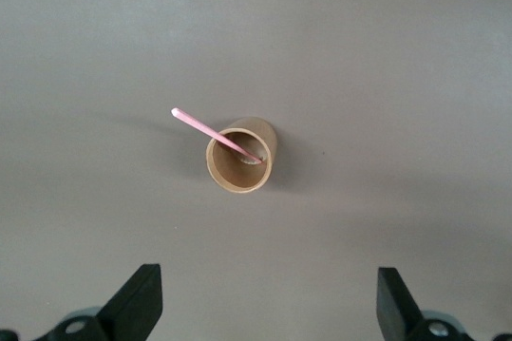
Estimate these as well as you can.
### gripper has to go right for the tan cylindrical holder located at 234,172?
No

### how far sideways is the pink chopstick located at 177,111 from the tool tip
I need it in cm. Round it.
left 10

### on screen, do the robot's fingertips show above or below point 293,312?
Above

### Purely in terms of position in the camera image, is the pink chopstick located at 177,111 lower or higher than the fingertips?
Higher

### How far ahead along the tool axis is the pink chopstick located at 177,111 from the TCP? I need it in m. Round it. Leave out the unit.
0.20

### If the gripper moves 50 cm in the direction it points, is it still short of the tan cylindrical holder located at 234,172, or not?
No

